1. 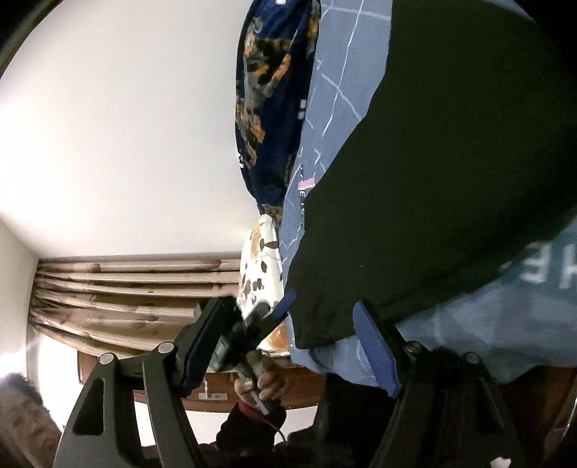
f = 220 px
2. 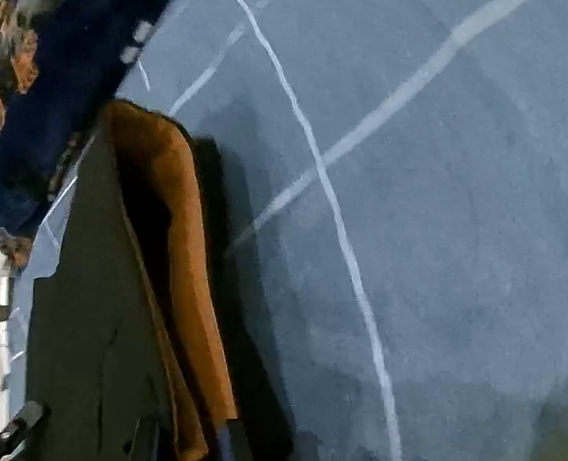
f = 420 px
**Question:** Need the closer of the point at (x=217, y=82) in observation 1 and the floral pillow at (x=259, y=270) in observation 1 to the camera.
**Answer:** the point at (x=217, y=82) in observation 1

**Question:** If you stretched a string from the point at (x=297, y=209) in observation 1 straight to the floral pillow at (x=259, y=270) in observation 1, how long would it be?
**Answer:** around 43.9 centimetres

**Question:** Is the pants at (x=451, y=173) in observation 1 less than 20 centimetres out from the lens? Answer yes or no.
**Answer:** yes

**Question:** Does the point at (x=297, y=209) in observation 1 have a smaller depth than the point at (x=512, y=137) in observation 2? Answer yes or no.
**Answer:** no

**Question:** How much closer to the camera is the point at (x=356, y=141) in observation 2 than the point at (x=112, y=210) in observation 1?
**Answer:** 72.9 centimetres

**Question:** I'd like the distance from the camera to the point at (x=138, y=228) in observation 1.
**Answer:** around 103.6 centimetres

